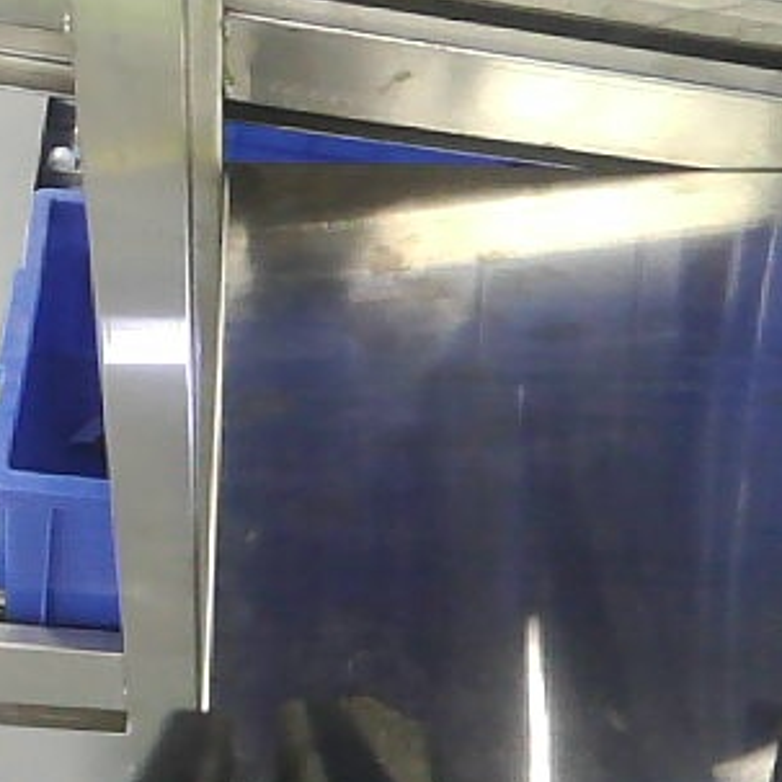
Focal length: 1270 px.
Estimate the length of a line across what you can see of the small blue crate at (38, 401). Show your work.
True size ≈ 28.7 cm
Edges: (25, 247), (58, 623)
Size in pixels = √((58 - 25)² + (623 - 247)²) = 377 px
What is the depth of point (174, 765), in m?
0.102
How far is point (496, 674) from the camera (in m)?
0.382
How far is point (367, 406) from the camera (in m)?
0.467
